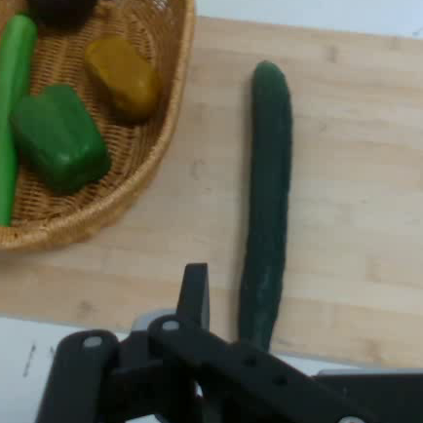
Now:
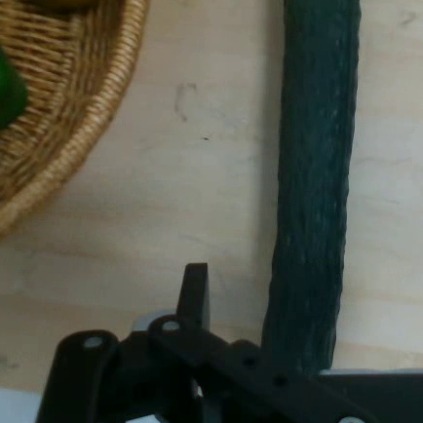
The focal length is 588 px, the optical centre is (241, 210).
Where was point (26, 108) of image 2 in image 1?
[108, 172]
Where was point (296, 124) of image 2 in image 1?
[258, 172]
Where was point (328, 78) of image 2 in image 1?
[275, 149]
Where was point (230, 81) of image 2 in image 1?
[223, 159]
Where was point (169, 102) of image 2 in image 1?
[188, 170]
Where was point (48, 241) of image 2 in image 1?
[117, 242]
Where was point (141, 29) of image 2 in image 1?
[177, 120]
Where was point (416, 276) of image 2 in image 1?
[332, 260]
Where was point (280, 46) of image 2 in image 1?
[251, 141]
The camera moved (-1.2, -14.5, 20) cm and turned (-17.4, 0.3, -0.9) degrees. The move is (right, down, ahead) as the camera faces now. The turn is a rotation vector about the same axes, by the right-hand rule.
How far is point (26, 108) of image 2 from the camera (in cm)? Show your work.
Same point in image 1: (108, 172)
Lens distortion: small
Without the rotation = (108, 172) rotated by (17.4, -0.3, 0.9) degrees = (97, -19)
Disparity in y = -19 − 108 = -127 px
Pixels from centre = -19 − 210 = -229 px
Depth = (focal length × move down − pixels from centre × move ahead) ÷ disparity = (588 × (-14.5) − (-229) × 20) ÷ (-127) = (-8526 − (-4580)) ÷ (-127) = -3946 ÷ (-127) = 31.1 cm
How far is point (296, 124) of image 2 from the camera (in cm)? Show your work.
Same point in image 1: (258, 172)
Lens distortion: small
Without the rotation = (258, 172) rotated by (17.4, -0.3, 0.9) degrees = (258, -17)
Disparity in y = -17 − 124 = -141 px
Pixels from centre = -17 − 210 = -227 px
Depth = (focal length × move down − pixels from centre × move ahead) ÷ disparity = (588 × (-14.5) − (-227) × 20) ÷ (-141) = (-8526 − (-4540)) ÷ (-141) = -3986 ÷ (-141) = 28.3 cm
